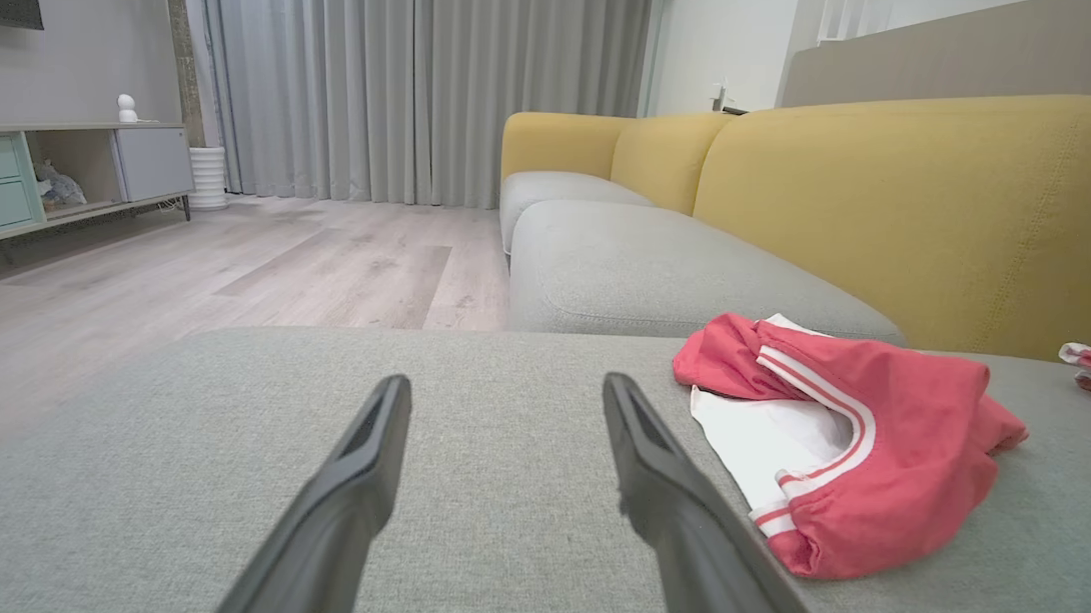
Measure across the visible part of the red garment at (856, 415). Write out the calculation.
Actual size ≈ 14.1 cm
Opposite edges: (812, 333), (931, 552)
Apparent size = √((931 − 812)² + (552 − 333)²) = 249 px
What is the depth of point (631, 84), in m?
3.375
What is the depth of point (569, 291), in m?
0.729
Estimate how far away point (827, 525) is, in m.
0.222
